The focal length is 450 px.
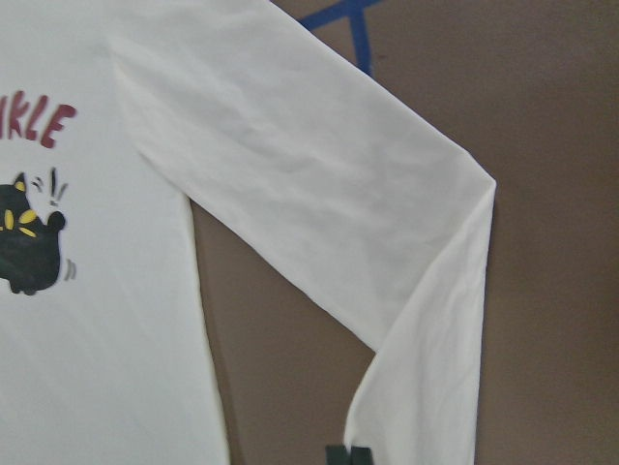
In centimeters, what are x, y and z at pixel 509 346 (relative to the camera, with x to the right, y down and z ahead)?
(11.2, 6.5, 25.2)

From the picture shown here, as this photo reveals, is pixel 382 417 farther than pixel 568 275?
No

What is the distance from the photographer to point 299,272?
310 millimetres

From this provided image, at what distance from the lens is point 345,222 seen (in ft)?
0.957

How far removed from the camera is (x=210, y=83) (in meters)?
0.335

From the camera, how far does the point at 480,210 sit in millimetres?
253

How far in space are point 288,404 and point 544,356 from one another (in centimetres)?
17.1

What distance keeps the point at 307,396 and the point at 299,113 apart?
19.5cm

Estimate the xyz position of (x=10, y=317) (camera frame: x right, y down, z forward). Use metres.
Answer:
(-0.314, 0.090, 0.465)

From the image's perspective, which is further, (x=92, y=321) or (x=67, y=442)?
(x=67, y=442)

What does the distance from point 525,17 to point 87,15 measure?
344mm

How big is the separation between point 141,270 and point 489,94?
295mm

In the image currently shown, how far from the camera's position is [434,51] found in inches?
10.28

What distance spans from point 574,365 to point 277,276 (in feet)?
0.615

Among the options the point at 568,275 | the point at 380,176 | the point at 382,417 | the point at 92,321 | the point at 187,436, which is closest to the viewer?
the point at 382,417

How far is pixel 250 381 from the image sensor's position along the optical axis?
0.333m

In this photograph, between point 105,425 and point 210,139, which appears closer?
point 210,139

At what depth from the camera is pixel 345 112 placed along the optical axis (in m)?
0.288

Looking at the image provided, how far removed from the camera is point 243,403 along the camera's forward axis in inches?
13.27

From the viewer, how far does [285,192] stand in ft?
1.021

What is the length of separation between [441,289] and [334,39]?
171 millimetres

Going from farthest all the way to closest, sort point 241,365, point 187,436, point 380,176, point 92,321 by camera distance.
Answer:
point 92,321, point 187,436, point 241,365, point 380,176

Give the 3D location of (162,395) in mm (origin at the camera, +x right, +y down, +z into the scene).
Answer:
(-123, 137, 373)
